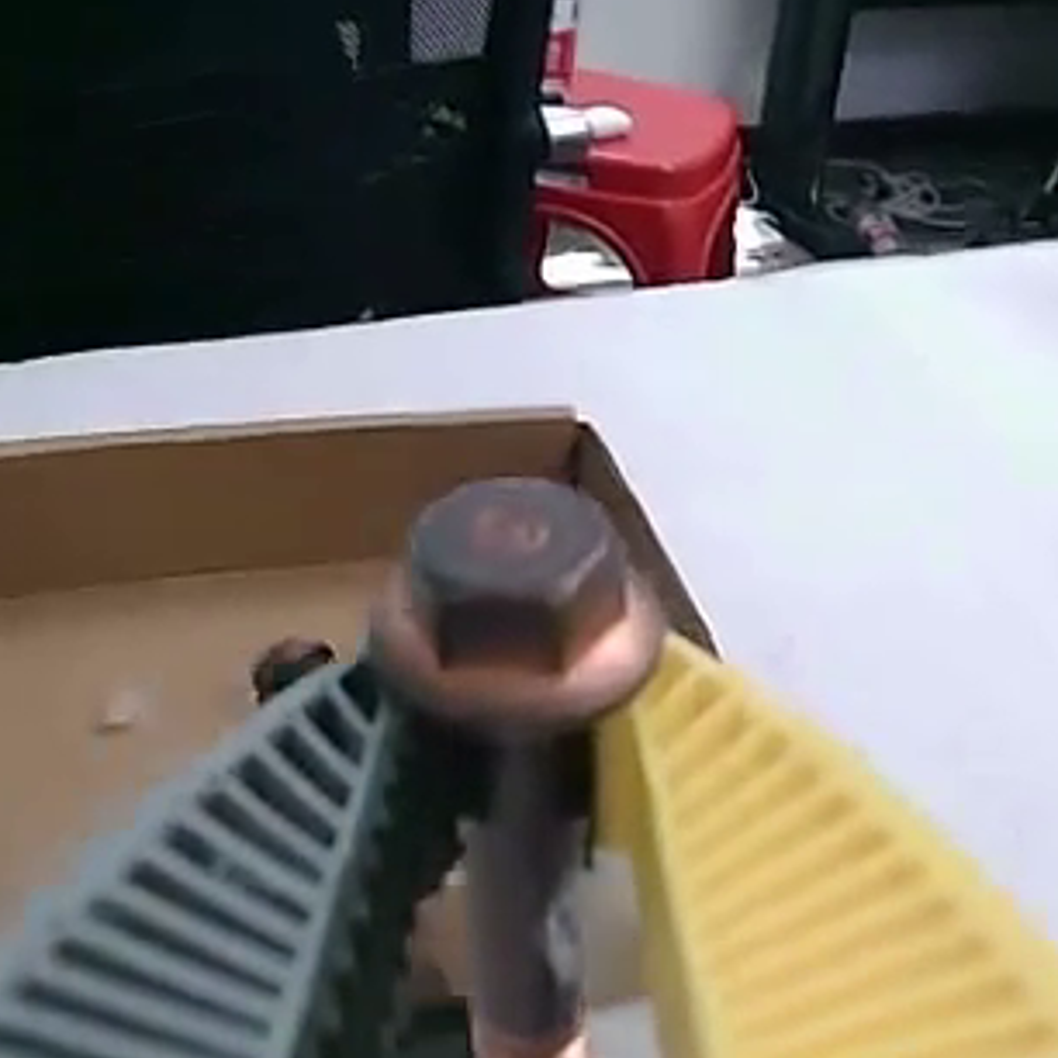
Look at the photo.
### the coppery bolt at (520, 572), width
1.6 centimeters

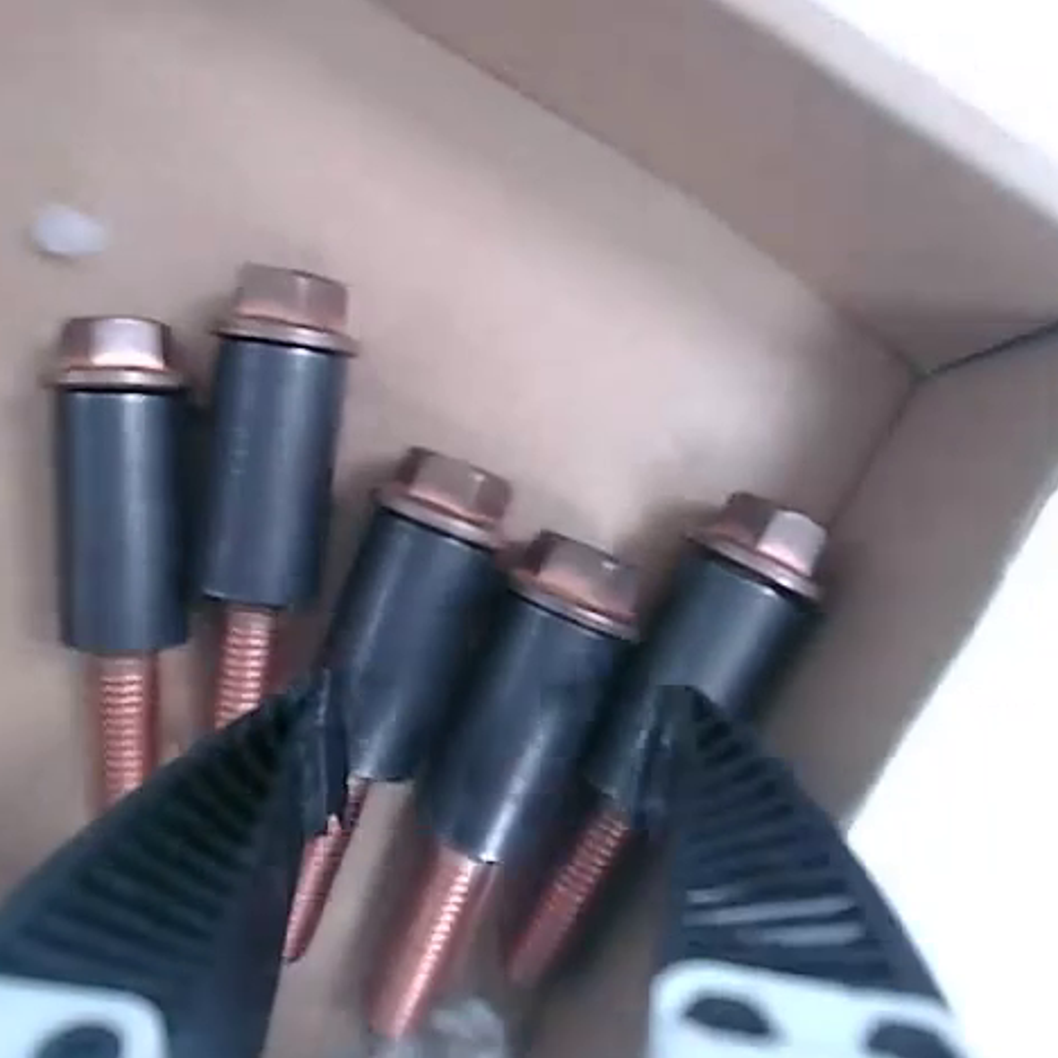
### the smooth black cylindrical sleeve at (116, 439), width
1.8 centimeters

